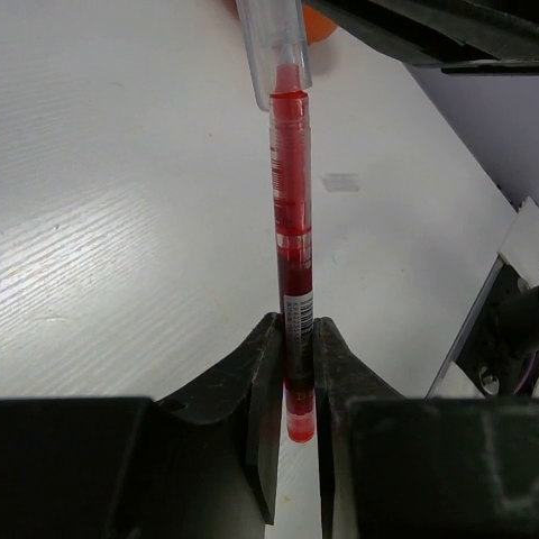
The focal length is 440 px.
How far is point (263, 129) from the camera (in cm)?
39.7
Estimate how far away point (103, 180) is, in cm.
28.7
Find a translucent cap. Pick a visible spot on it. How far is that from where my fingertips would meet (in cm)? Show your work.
Where the fingertips would meet: pixel (299, 323), depth ≈ 14.9 cm
Translucent cap: pixel (274, 30), depth ≈ 9.5 cm
Forward = object depth - fingertip depth = 9.5 - 14.9 = -5.4 cm
Right of the fingertips ≈ -0.3 cm
Down from the fingertips ≈ -6.9 cm
Distance = sqrt(forward^2 + right^2 + down^2) = sqrt((-5.4)^2 + (-0.3)^2 + (-6.9)^2) = 8.8 cm
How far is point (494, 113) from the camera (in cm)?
65.8
